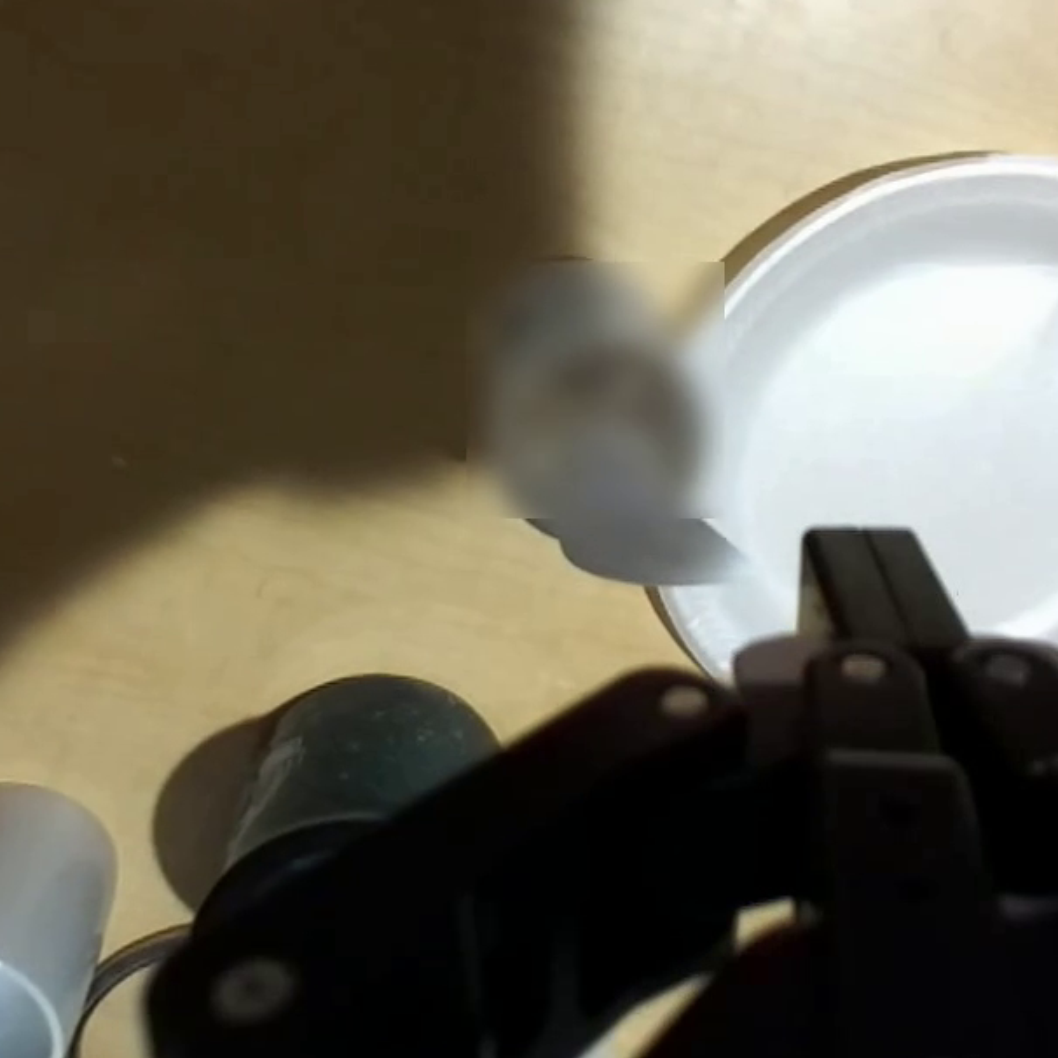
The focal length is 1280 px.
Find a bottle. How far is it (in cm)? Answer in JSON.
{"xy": [596, 407], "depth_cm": 31.9}
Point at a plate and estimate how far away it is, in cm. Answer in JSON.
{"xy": [980, 418], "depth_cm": 44.4}
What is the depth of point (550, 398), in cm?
32.3
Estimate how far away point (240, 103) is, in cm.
37.9
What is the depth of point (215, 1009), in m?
0.083
